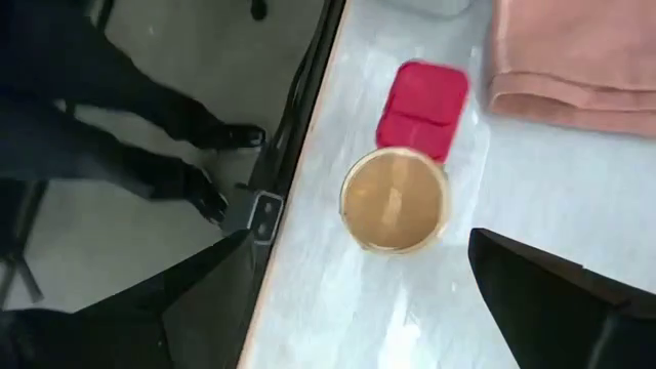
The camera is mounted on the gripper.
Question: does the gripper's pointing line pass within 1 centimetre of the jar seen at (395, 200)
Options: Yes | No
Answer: No

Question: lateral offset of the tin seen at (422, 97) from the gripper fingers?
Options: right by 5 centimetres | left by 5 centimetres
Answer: right by 5 centimetres

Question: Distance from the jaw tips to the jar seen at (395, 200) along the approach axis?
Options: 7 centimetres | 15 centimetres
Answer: 7 centimetres

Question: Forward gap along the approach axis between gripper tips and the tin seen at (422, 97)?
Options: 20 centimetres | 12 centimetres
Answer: 12 centimetres

